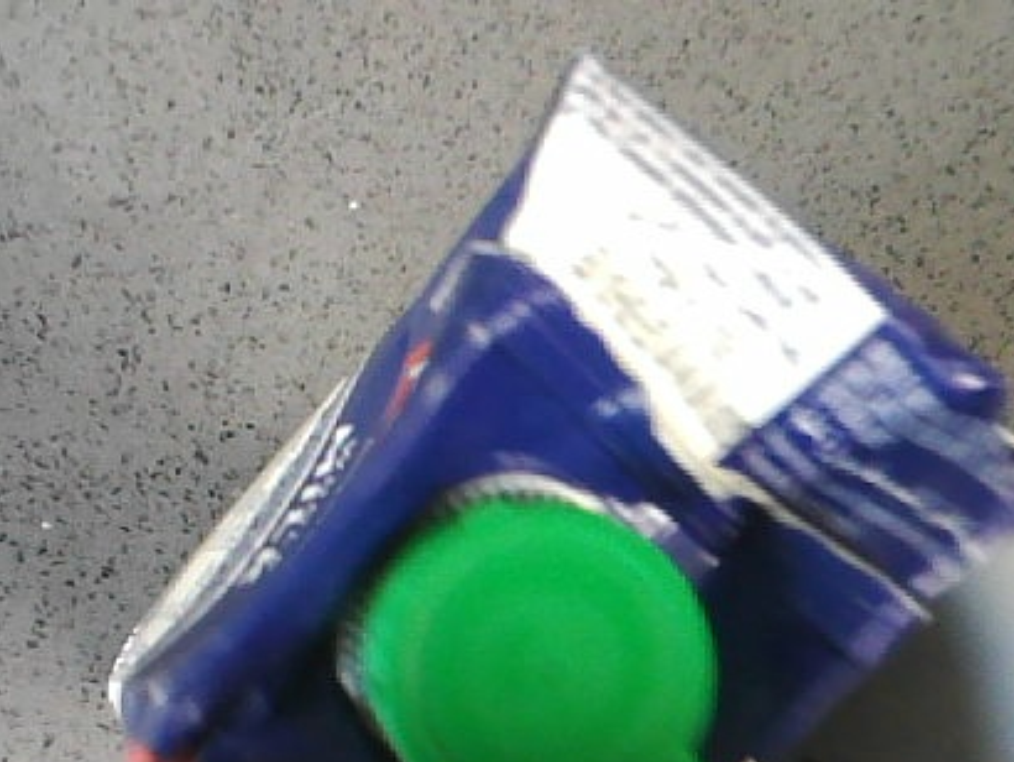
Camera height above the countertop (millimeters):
306
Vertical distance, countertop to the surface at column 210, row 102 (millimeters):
0
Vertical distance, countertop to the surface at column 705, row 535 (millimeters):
200
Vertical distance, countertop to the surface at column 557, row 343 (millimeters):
204
